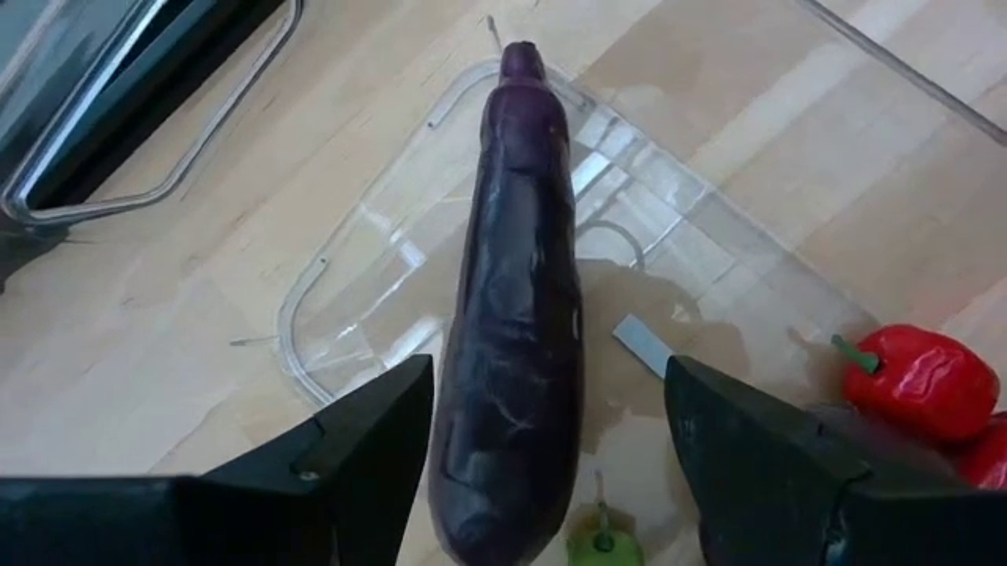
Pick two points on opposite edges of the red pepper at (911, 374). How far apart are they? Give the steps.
Real size ≈ 2.8 cm
Edge pixels: (892, 423), (930, 331)
Apparent size = √((930 − 892)² + (423 − 331)²) = 100 px
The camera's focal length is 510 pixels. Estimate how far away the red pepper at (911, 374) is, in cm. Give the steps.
Distance from the camera = focal length × real size ÷ apparent size = 510 × 2.8 ÷ 100 = 14.3 cm
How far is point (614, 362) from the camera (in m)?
0.173
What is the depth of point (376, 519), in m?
0.073
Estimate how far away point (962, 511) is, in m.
0.045
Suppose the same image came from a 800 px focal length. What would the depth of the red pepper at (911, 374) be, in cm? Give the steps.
Distance from the camera = focal length × real size ÷ apparent size = 800 × 2.8 ÷ 100 = 22.4 cm
